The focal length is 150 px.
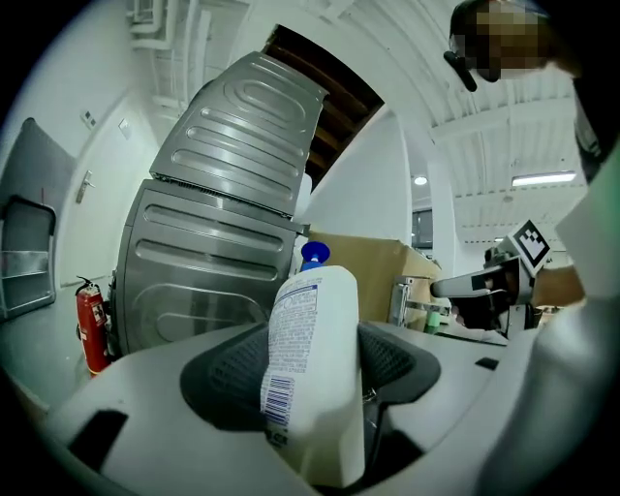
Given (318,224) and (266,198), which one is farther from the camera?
(318,224)

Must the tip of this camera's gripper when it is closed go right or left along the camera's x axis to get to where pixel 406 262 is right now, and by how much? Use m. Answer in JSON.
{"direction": "right", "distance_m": 0.277}

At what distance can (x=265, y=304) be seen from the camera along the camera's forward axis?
17.27 inches

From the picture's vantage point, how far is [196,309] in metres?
0.318

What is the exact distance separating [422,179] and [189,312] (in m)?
6.210

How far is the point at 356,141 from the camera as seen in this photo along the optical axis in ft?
4.787

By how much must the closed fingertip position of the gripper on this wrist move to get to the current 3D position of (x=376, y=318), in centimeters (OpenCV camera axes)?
(18.2, 15.3, 28.6)

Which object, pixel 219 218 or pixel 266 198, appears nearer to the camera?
pixel 219 218

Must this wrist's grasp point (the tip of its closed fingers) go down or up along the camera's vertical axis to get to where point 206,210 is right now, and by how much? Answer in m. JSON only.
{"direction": "up", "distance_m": 0.159}

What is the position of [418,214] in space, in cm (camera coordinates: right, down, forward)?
(486.3, -162.0, 583.9)

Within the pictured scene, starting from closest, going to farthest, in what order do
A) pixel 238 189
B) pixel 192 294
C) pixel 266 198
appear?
pixel 192 294 → pixel 238 189 → pixel 266 198

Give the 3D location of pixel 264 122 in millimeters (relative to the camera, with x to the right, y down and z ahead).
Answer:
(-172, -458, 415)

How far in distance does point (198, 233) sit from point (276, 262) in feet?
0.794

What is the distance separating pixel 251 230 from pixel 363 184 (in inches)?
50.20

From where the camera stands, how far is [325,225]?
1717 mm

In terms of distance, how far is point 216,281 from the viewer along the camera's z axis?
354 mm

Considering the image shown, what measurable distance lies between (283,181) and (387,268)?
0.441 meters

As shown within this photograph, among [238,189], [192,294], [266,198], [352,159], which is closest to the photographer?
[192,294]

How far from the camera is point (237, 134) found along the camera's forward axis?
14.52 inches

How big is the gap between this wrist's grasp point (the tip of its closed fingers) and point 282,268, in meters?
0.379

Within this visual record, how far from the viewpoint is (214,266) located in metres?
0.353

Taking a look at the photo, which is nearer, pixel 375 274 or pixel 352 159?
pixel 375 274

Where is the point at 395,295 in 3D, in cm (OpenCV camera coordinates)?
(21.4, 12.0, 34.0)

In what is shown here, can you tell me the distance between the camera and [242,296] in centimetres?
39.4

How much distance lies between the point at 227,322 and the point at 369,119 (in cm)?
200.2

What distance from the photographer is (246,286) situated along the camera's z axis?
0.403 meters

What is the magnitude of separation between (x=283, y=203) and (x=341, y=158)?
5.164 feet
